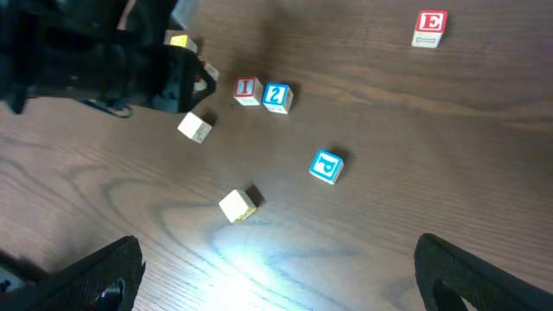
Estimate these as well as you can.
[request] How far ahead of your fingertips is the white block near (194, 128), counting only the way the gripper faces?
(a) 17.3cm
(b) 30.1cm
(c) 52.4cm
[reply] (b) 30.1cm
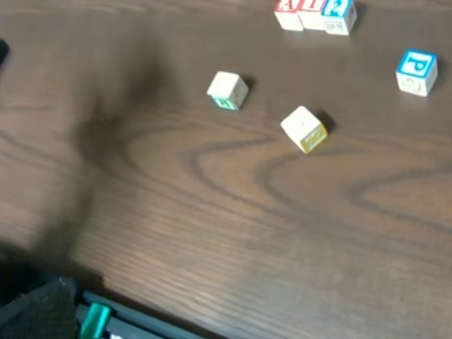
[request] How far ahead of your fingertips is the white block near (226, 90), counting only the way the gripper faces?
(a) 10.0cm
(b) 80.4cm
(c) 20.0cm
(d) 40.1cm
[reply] (d) 40.1cm
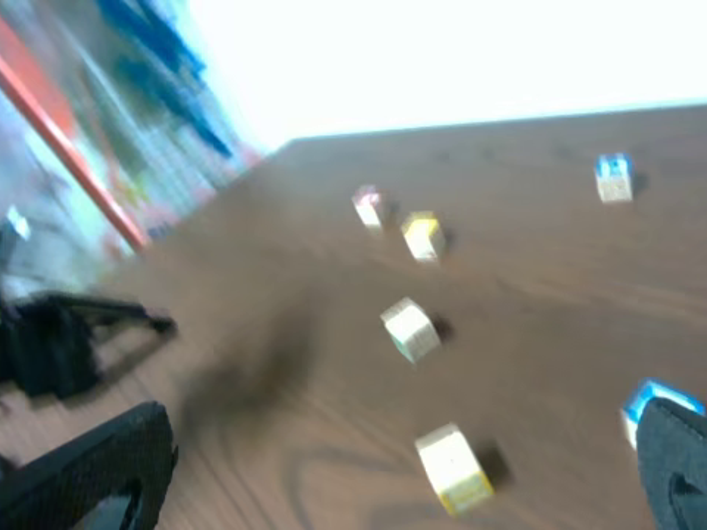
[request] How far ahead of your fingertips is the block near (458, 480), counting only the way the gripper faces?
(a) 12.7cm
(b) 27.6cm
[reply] (a) 12.7cm
